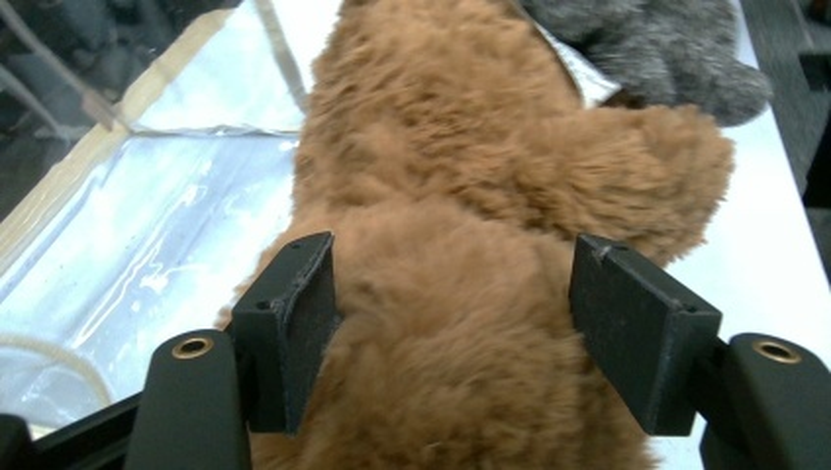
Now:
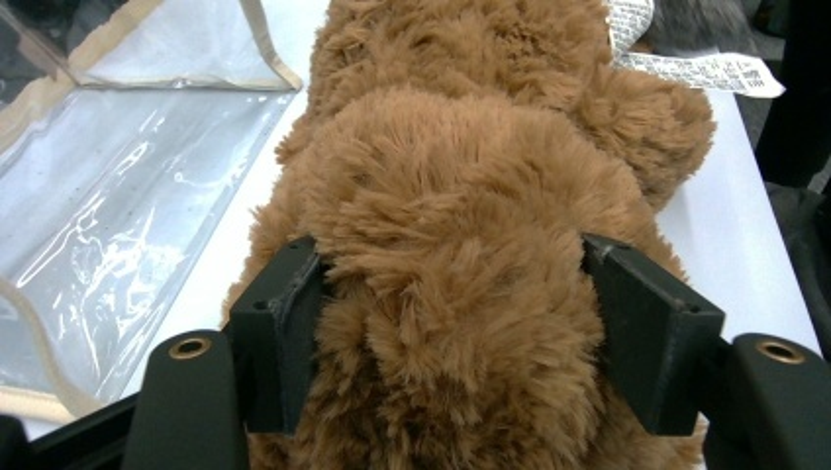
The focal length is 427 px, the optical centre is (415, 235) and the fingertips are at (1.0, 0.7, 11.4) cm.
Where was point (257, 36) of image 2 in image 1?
[292, 89]
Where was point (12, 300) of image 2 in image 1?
[70, 364]
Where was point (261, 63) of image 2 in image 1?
[297, 113]
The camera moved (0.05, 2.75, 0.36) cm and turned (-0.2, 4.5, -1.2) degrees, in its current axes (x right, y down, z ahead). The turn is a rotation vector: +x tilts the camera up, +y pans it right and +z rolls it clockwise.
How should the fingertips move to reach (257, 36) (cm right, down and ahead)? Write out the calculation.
In image 1: (292, 89)
Lens distortion: small
Without the rotation = (292, 89) rotated by (0.2, -4.5, 1.2) degrees = (258, 81)
Shift in y = 81 - 36 = 45 px
Pixels from centre = 81 - 235 = -154 px
Depth = (focal length * move down - pixels from centre * move ahead) / shift = (427 * 2.75 - (-154) * 0.36) / 45 = (1174.25 - (-55.44)) / 45 = 1229.69 / 45 = 27.3 cm
Right of the camera: about -10.2 cm
Down from the camera: about -12.9 cm
From the fingertips = (right, down, depth) - fingertips = (-10.2, -12.9, 27.3) - (1.0, 0.7, 11.4) = (-11.2, -13.6, 15.9) cm
Between the fingers? no
